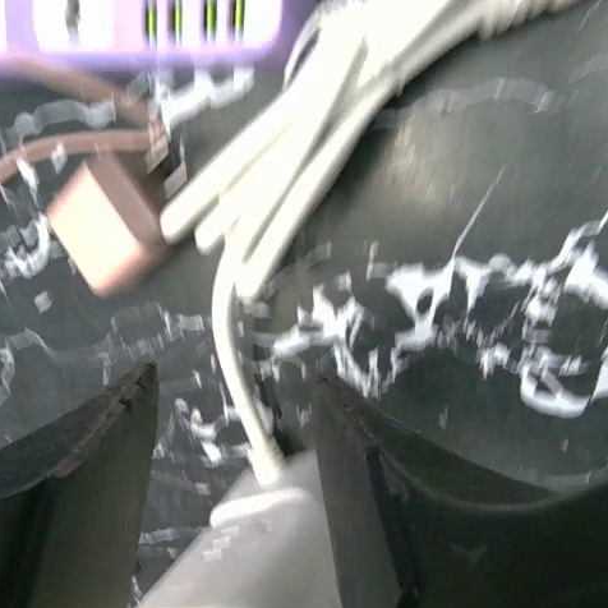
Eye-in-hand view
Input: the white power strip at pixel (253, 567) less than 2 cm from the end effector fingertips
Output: nope
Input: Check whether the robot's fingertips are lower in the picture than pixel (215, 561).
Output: nope
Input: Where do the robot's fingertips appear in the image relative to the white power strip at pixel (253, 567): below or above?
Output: above
